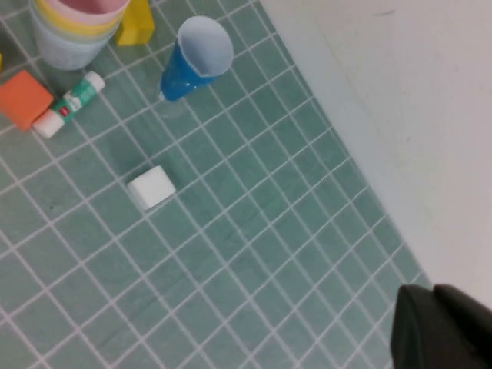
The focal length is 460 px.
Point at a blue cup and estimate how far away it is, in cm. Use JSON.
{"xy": [202, 57], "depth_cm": 47.0}
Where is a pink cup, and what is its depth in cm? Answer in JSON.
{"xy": [86, 13], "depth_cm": 35.6}
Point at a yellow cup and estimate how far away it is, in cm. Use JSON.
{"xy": [65, 24], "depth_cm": 37.5}
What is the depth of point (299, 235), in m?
0.602
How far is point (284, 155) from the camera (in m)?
0.610
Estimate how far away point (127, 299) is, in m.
0.485
